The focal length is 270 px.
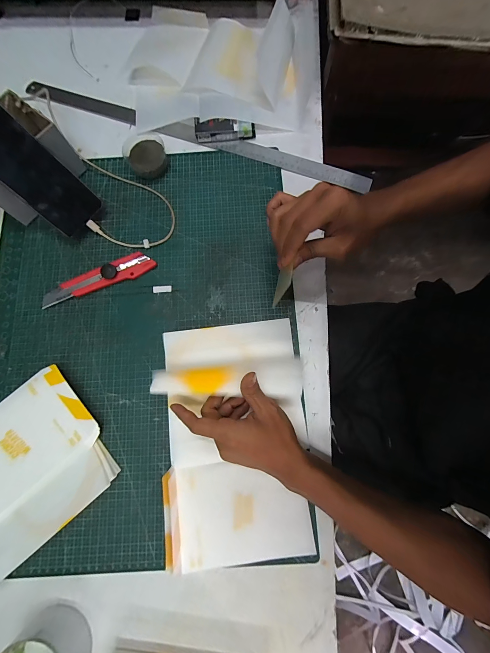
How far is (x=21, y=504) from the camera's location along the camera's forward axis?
0.334 meters

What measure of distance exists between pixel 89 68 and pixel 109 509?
2.450ft

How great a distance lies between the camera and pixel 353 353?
1.523 feet

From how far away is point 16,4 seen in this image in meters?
0.535

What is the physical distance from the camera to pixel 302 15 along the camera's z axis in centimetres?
52.0

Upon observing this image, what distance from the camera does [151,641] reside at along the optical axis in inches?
12.27

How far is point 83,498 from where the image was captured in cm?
32.3

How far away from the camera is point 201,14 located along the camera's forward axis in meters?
0.513

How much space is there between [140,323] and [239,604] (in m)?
0.370

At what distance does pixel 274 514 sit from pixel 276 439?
118 millimetres

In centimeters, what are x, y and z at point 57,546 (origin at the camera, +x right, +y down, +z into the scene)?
(-23.0, 27.0, 33.2)

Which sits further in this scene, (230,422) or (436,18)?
(436,18)

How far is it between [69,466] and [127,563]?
0.447 ft

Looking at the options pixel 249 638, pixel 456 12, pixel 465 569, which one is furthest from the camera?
pixel 456 12

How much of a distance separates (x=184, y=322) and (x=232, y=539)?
28.0cm

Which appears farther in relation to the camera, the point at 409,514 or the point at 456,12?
the point at 456,12

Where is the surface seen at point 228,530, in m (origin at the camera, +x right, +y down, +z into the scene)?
(-0.020, 0.249, 0.330)

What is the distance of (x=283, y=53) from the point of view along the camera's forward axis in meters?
0.488

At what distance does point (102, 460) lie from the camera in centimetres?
34.1

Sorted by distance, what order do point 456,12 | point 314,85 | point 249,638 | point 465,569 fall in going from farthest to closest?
1. point 314,85
2. point 456,12
3. point 249,638
4. point 465,569

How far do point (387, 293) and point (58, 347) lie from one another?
111.1 centimetres

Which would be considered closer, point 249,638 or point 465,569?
point 465,569

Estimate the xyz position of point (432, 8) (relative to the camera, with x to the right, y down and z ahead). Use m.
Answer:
(0.271, -0.460, 0.392)
